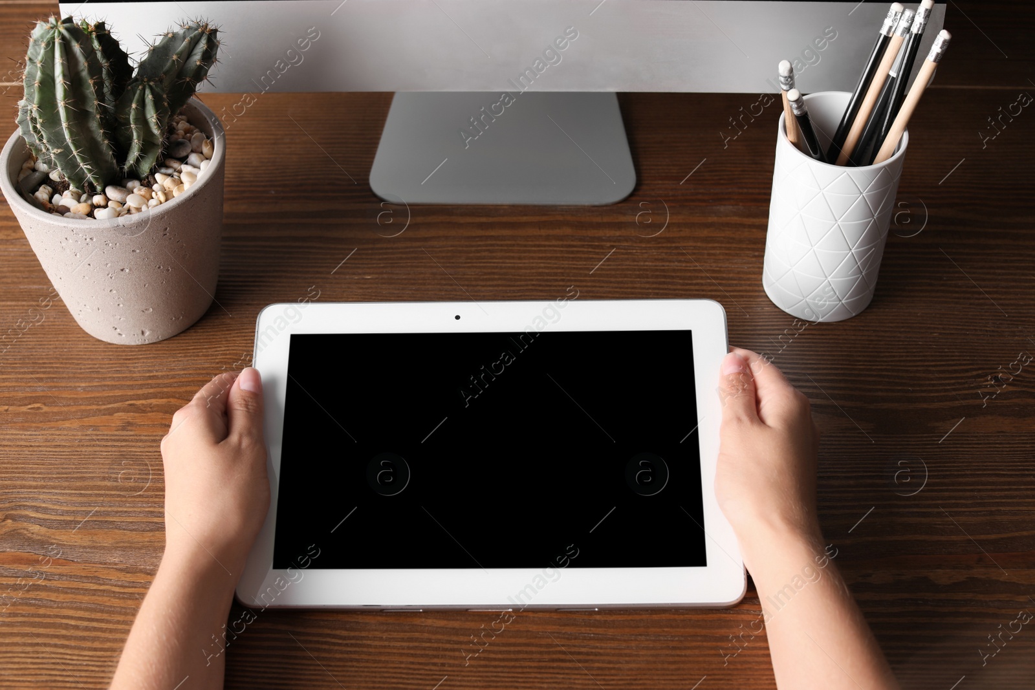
(1) What's nearer the camera in this picture, the monitor stand at pixel column 503, row 149 or the pencil with white tip at pixel column 874, row 86?
Solution: the pencil with white tip
(2) Looking at the picture, what's the actual width of the black pencil at pixel column 883, row 95? [mm]
Solution: ~6 mm
(3) Can you estimate how long the pencil holder cup at pixel column 826, row 222 is? [mm]
Solution: ~117 mm
(4) Next: overall length of the monitor stand at pixel column 503, row 149. [mm]
Solution: ~151 mm
